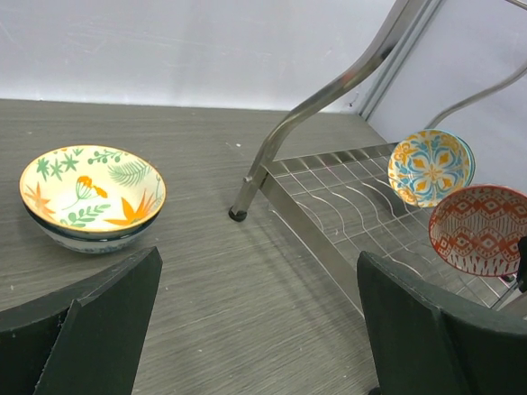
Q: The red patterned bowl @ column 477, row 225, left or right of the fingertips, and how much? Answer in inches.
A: Right: 10.4 in.
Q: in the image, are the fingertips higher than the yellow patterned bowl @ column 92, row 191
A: No.
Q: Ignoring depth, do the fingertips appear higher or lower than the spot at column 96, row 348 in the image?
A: Higher.
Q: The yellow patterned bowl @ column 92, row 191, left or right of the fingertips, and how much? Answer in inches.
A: Left: 7.0 in.
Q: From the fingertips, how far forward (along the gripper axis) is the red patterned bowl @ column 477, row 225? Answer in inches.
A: Approximately 7.3 in.
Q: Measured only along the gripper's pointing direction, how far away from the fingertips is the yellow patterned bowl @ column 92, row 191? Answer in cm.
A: Approximately 17.1 cm.
